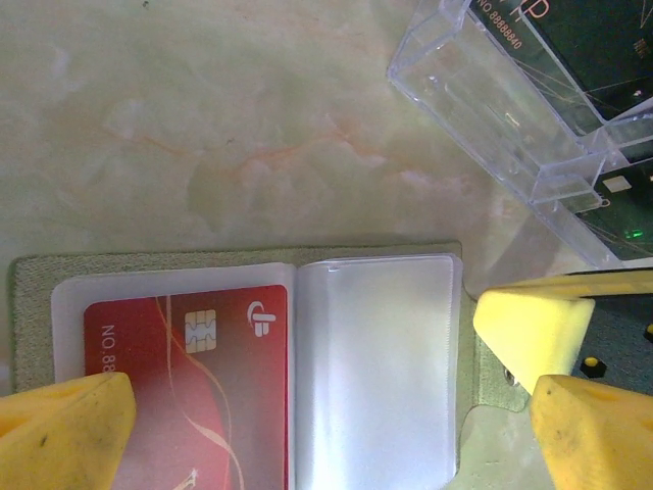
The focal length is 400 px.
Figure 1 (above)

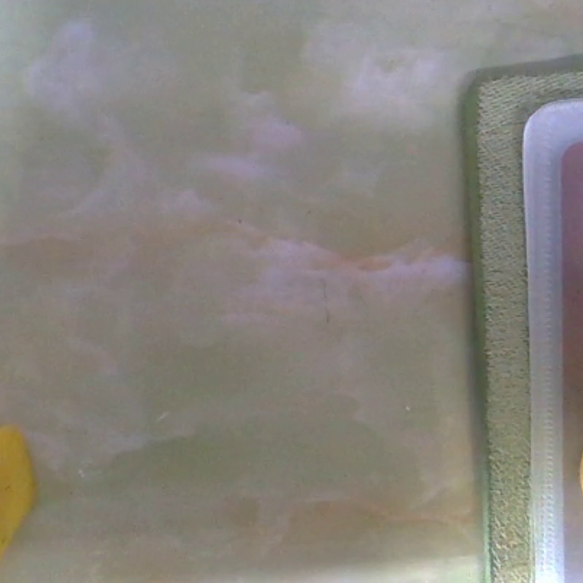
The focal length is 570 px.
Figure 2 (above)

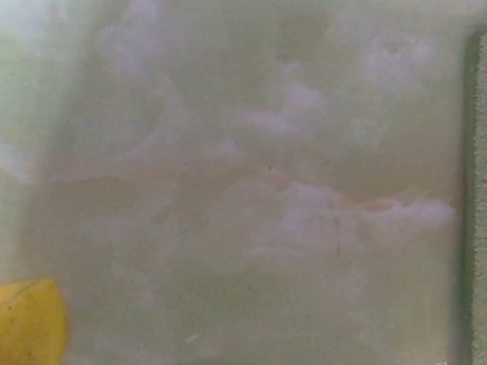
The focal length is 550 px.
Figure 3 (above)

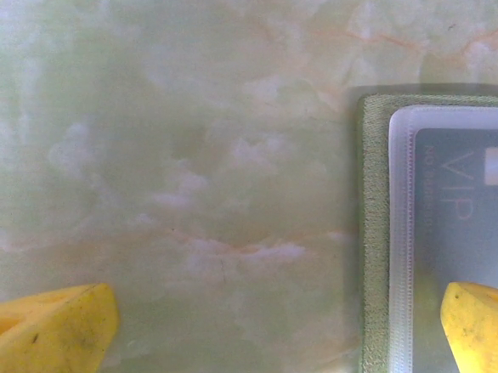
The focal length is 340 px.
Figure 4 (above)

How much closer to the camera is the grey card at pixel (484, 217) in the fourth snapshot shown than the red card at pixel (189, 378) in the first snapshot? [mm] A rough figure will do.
22 millimeters

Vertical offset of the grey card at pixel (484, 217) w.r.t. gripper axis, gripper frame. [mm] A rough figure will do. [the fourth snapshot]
14 millimeters up

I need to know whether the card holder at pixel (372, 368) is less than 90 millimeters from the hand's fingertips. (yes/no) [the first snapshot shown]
yes

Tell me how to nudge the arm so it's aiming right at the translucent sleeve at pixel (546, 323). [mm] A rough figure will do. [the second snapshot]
42 millimeters to the right and 12 millimeters up

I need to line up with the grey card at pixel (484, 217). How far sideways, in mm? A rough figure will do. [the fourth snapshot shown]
61 millimeters to the right

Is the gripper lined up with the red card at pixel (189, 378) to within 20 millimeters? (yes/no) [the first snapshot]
no

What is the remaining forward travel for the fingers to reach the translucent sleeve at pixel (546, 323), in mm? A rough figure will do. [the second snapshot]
9 millimeters

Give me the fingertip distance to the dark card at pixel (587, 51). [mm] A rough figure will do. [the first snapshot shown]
148 millimeters

